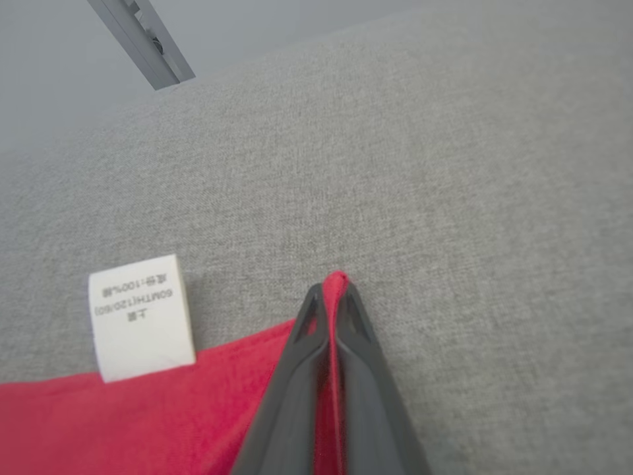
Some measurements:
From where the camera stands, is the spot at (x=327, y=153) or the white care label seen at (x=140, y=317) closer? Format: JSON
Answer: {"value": "white care label seen at (x=140, y=317)"}
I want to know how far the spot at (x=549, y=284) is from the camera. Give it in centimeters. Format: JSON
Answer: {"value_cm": 8.1}
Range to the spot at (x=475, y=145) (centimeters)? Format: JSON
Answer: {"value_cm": 11.5}
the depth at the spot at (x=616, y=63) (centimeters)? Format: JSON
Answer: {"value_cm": 12.4}
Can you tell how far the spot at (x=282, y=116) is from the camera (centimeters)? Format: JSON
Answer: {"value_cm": 15.9}
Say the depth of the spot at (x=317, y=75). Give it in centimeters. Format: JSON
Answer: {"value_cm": 17.8}
